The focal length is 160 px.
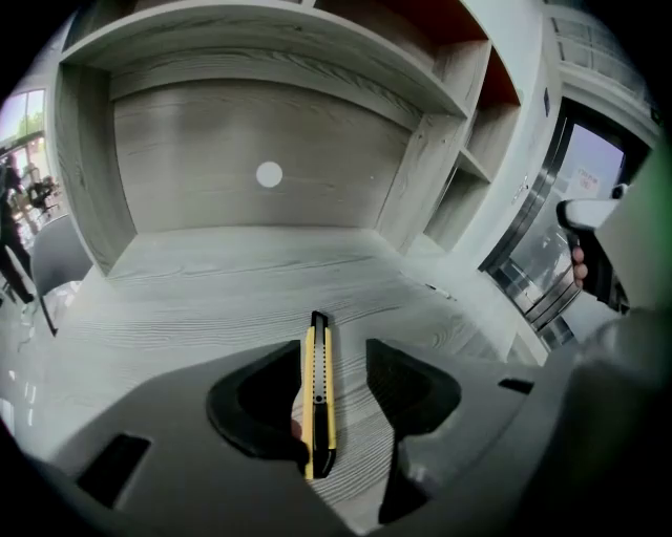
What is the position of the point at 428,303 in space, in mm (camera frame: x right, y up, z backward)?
(177, -71, -270)

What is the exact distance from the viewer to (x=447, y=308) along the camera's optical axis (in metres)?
0.271

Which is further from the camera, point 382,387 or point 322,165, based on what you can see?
point 322,165

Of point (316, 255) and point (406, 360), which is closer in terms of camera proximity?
point (406, 360)

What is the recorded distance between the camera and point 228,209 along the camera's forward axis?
0.918 feet

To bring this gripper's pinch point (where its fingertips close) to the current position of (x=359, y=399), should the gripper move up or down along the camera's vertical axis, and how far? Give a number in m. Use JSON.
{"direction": "down", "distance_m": 0.085}

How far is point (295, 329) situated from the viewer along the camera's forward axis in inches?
7.07

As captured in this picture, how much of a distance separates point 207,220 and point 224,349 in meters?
0.275

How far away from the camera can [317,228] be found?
38.5cm

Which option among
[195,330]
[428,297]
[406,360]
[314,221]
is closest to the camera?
[406,360]

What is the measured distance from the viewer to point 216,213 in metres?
0.274

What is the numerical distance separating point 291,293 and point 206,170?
27.4 cm

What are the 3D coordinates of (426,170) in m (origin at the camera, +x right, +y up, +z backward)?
(0.198, 0.208, -0.283)

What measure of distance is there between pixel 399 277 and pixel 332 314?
173 millimetres

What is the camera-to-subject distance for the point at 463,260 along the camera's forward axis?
497mm

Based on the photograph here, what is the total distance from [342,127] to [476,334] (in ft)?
1.585

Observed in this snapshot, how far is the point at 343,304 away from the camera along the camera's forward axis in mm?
226

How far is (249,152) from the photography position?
0.228 meters

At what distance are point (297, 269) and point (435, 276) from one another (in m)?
0.322

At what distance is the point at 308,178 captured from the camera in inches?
12.00

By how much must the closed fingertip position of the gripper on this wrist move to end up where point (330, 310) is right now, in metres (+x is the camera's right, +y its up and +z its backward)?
(-0.015, -0.008, -0.103)

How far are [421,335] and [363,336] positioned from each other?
98mm

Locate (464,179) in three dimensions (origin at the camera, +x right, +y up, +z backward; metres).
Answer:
(0.427, 0.287, -0.396)

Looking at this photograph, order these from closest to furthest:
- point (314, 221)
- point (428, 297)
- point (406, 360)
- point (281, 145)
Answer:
point (406, 360) → point (281, 145) → point (428, 297) → point (314, 221)

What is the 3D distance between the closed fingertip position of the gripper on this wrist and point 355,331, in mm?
94

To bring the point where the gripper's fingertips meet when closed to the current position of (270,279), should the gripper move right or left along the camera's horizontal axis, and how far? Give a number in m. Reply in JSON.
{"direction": "left", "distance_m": 0.105}

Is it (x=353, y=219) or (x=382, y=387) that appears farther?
(x=353, y=219)
